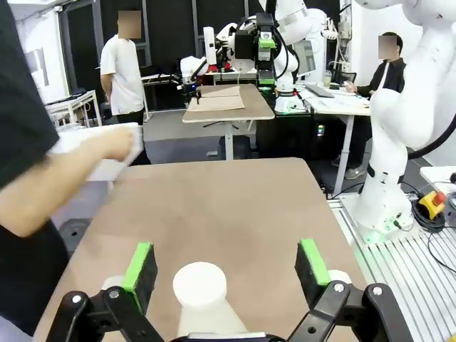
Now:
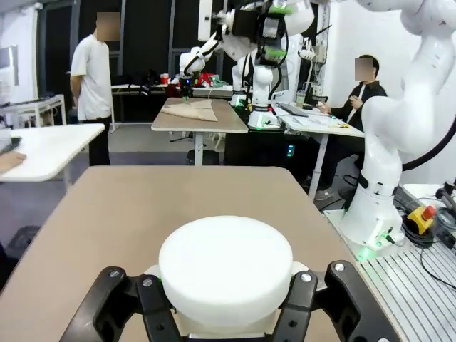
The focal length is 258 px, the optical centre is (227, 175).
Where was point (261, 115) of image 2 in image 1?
[286, 100]
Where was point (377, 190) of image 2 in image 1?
[383, 179]
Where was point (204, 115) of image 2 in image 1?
[232, 102]
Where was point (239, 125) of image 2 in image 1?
[265, 111]
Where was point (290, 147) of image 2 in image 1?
[320, 127]
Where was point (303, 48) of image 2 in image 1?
[326, 28]
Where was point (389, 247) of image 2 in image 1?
[397, 232]
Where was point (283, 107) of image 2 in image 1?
[309, 89]
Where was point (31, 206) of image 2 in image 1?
[73, 200]
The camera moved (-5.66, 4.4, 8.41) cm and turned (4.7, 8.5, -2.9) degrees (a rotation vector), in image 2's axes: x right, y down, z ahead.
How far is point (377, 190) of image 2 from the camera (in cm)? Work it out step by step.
Same point in image 1: (383, 179)
Lens distortion: too large to triangulate
Depth by eye ≈ 57.2 cm
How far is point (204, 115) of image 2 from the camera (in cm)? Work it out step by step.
Same point in image 1: (232, 102)
Lens distortion: small
With the camera's turn undone = (232, 102) rotated by (-4.7, -8.5, 2.9) degrees = (197, 123)
Shift in y = 123 - 115 = 8 px, too small to triangulate
Depth by eye ≈ 175.5 cm
